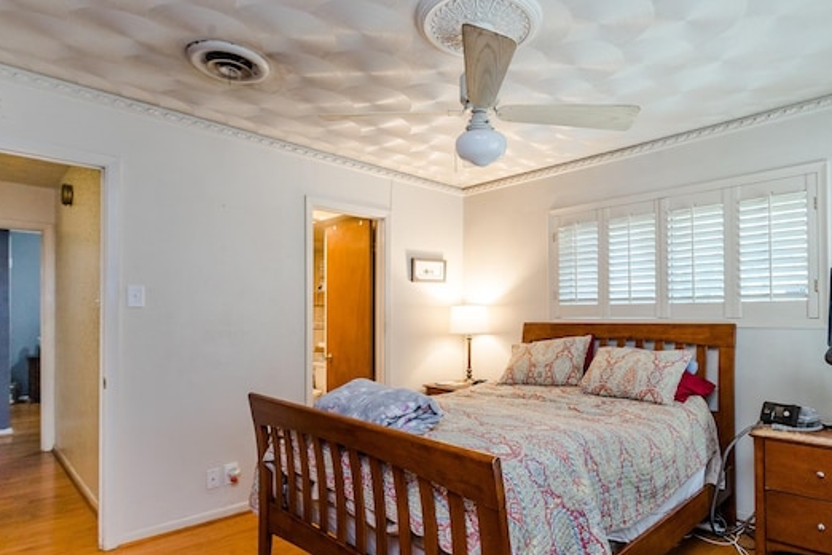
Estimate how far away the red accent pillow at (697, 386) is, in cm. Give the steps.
Edges: (675, 390), (715, 390)
Real size ≈ 23.4 cm
Size in pixels = 715 - 675 = 40 px
Focal length ≈ 510 px
Depth = focal length * real size / size in pixels = 510 * 23.4 / 40 = 298.4 cm
